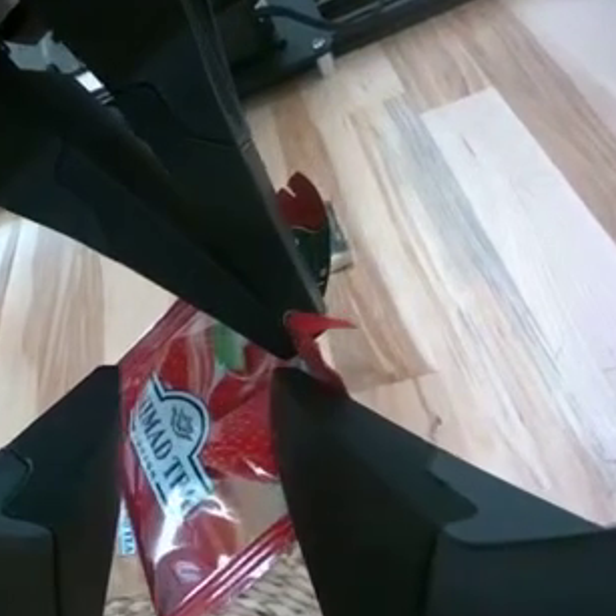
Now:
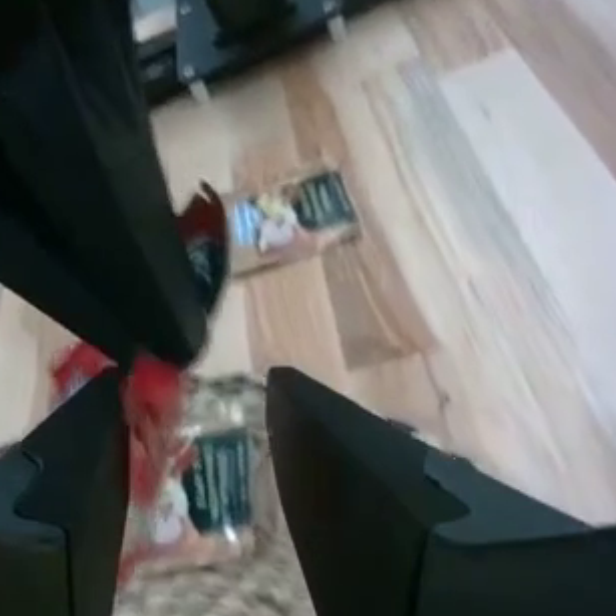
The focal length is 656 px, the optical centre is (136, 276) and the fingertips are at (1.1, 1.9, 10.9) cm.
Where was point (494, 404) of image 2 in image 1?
[483, 425]
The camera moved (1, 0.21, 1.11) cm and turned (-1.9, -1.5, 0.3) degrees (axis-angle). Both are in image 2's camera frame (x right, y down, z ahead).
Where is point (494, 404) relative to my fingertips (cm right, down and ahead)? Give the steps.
Same point in image 1: (483, 425)
Lens distortion: small
With the camera's turn undone = (483, 425) rotated by (1.9, 1.5, -0.3) degrees = (504, 402)
Disparity in x = 504 − 494 = 10 px
Pixels from centre = 504 − 136 = 368 px
Depth = (focal length × move right − pixels from centre × move ahead) / disparity = (656 × 1 − 368 × 1.11) / 10 = (656 − 408.48) / 10 = 247.52 / 10 = 24.8 cm
Right of the camera ≈ 13.7 cm
Down from the camera ≈ 4.9 cm
Offset = (right, down, depth) − fingertips = (13.7, 4.9, 24.8) − (1.1, 1.9, 10.9) = (12.6, 3.0, 13.9) cm
Between the fingers? no
